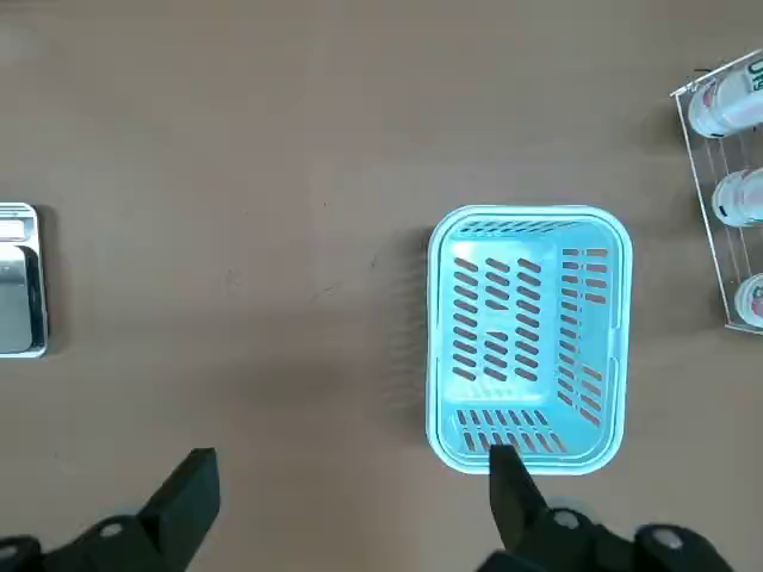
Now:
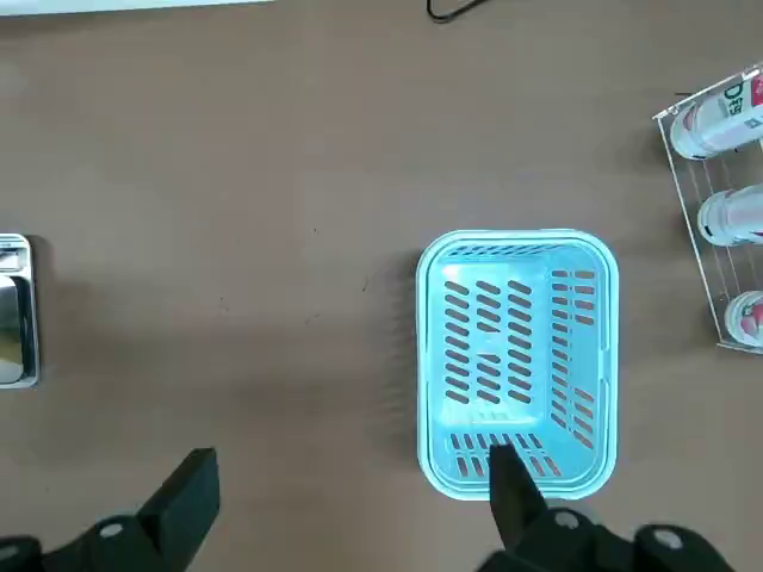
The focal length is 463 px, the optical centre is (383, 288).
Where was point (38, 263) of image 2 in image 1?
[46, 234]
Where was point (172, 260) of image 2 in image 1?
[180, 233]
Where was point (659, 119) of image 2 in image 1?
[677, 96]
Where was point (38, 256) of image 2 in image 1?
[46, 227]
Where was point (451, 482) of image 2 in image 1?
[458, 456]
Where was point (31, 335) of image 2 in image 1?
[39, 305]
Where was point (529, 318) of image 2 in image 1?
[538, 297]
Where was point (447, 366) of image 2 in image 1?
[455, 343]
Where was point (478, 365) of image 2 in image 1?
[486, 342]
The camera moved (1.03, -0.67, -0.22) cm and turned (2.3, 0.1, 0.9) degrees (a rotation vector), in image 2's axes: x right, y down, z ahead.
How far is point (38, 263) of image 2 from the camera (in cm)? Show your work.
Match in image 1: (46, 234)
Lens distortion: small
With the camera's turn undone = (46, 234) rotated by (-2.3, -0.1, -0.9) degrees = (45, 258)
Parallax in x = 45 − 38 = 7 px, too small to triangulate
Estimated depth ≈ 62.0 cm
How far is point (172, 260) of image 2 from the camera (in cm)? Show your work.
Match in image 1: (180, 233)
Lens distortion: small
With the camera's turn undone = (180, 233) rotated by (-2.3, -0.1, -0.9) degrees = (179, 255)
Parallax in x = 179 − 172 = 7 px, too small to triangulate
Estimated depth ≈ 61.9 cm
